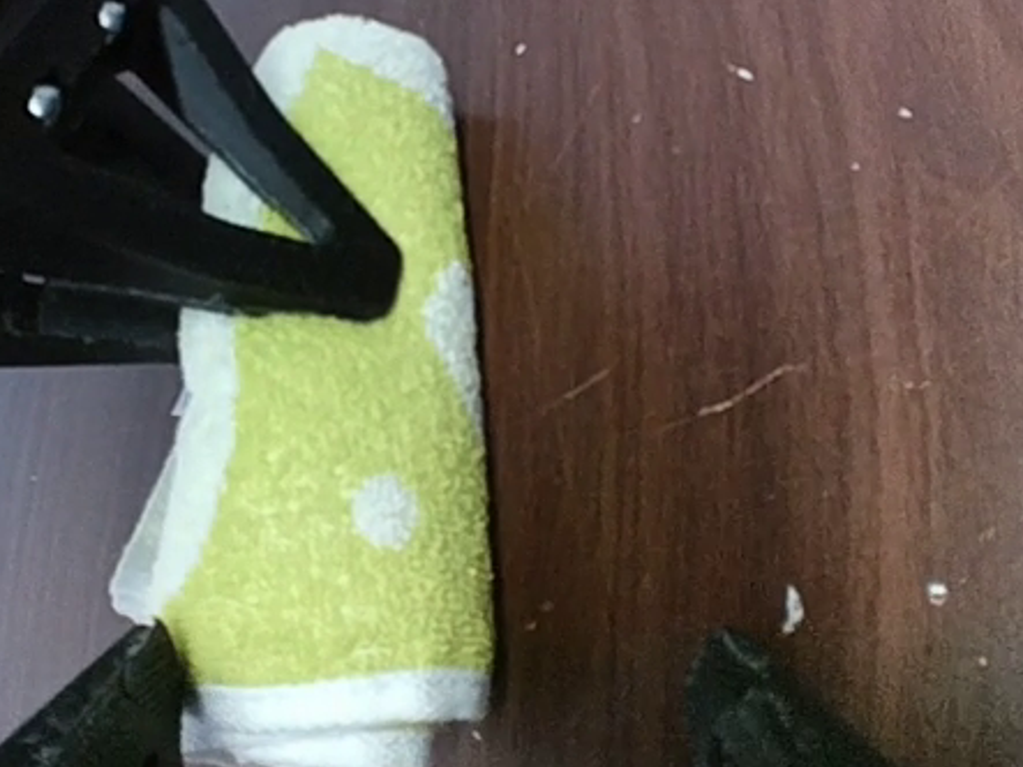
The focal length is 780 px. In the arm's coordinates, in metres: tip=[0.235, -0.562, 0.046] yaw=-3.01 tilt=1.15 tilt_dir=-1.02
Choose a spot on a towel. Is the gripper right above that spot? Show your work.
Towel: pixel (305, 550)
Spot straight below the gripper: (434, 676)
Gap right in the picture ≈ -0.010 m
Gap up in the picture ≈ 0.016 m
Picture right, in the arm's axes = (cos(yaw), sin(yaw)) = (cos(-3.01), sin(-3.01)) = (-0.991, -0.131)
Picture up, in the arm's axes = (-sin(yaw), cos(yaw)) = (0.131, -0.991)
Move = gap right × picture right + gap up × picture up = -0.010 × (-0.991, -0.131) + 0.016 × (0.131, -0.991) = (0.012, -0.015) m
New position = tip + move = (0.235, -0.562) + (0.012, -0.015) = (0.247, -0.577) m
Length of the move = √(0.012² + (-0.015)²) = 0.019 m
Lined up (within 0.02 m)? 0.019 < 0.02, so yes
